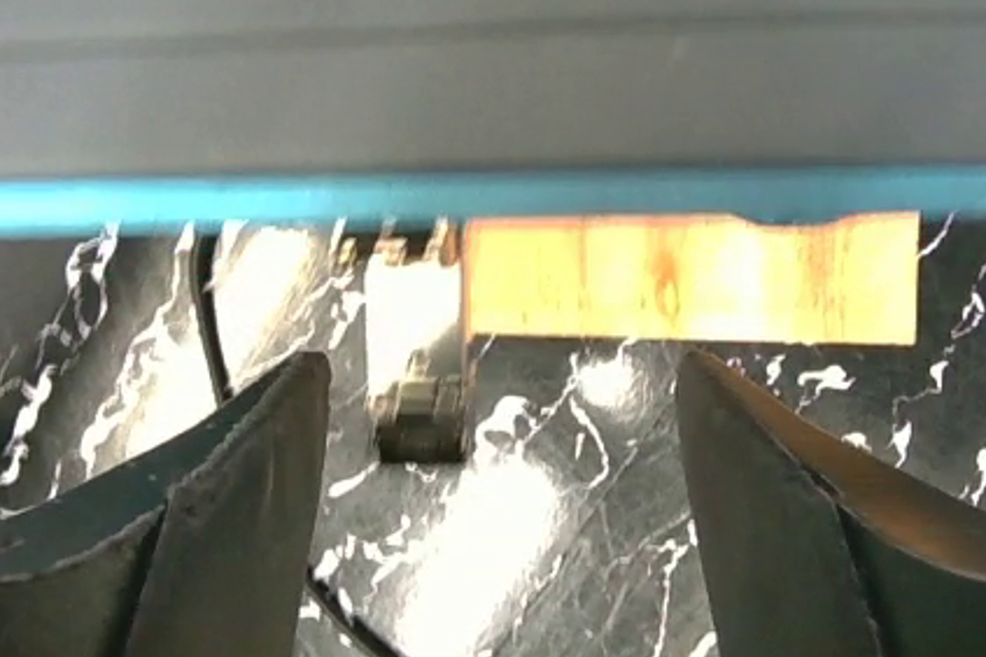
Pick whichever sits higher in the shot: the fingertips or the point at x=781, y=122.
the point at x=781, y=122
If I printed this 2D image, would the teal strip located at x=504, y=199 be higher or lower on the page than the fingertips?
higher
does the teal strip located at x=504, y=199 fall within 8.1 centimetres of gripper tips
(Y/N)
Y
